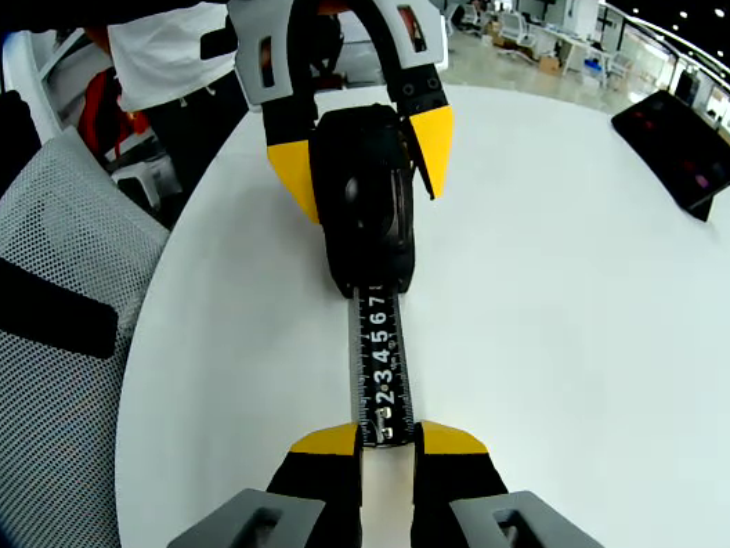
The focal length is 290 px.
1. Tell me how far into the scene the blade at column 380, row 370 sits, measured from the camera. In centimetres, please. Number only.
12.6
2. Tell me how far into the scene point column 429, row 139 sits, measured from the camera. In centimetres, please. Number only.
12.9
3. Tell me how far into the scene point column 639, row 231 sits, measured from the camera. In centimetres, please. Number only.
16.2
4. Tell me how far into the scene point column 596, row 483 sits, measured from the camera. In centimetres, please. Number only.
8.3
5. Tell me how far into the scene point column 162, row 379 sits, measured from the camera. In centimetres, please. Number only.
14.3
6. Tell me how far into the scene point column 633, row 263 sits, measured from the camera. In centimetres, please. Number only.
14.7
7. Say whether point column 274, row 295 is located less than 8 centimeters from the camera that shot this. (yes/no)
No.
8. Distance, point column 162, row 379 to the blade at column 380, row 370 in centimetres? Number only.
13.8
